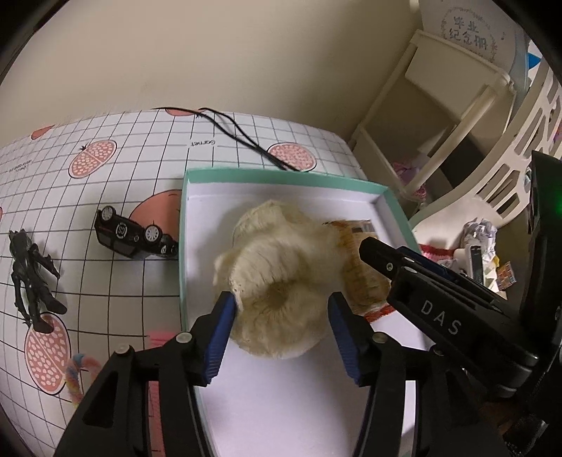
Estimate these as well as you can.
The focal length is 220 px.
Query: Let me know the depth of the surface at x=159, y=319.
Options: 21.5 centimetres | 12.8 centimetres | 36.1 centimetres
Result: 12.8 centimetres
Query: Let me know the depth of the bench at pixel x=141, y=158.
Options: 19.0 centimetres | 11.2 centimetres | 32.2 centimetres
Result: 19.0 centimetres
Query: Let me know the depth of the black toy car at pixel x=135, y=236.
Options: 25.2 centimetres | 5.9 centimetres | 12.2 centimetres
Result: 12.2 centimetres
Query: Let me know the depth of the cream fluffy plush at pixel x=278, y=278.
Options: 5.2 centimetres | 8.4 centimetres | 13.6 centimetres | 21.9 centimetres
Result: 13.6 centimetres
Query: Let me know the depth of the teal-rimmed box at pixel x=281, y=174.
Options: 13.3 centimetres | 19.6 centimetres | 29.0 centimetres | 42.8 centimetres
Result: 19.6 centimetres
Query: Let me know the depth of the surface at x=284, y=141.
Options: 14.6 centimetres | 54.4 centimetres | 28.2 centimetres
Result: 28.2 centimetres
Query: What's the camera's distance to the surface at x=160, y=324?
Options: 12.6 centimetres | 3.1 centimetres | 6.2 centimetres
Result: 12.6 centimetres
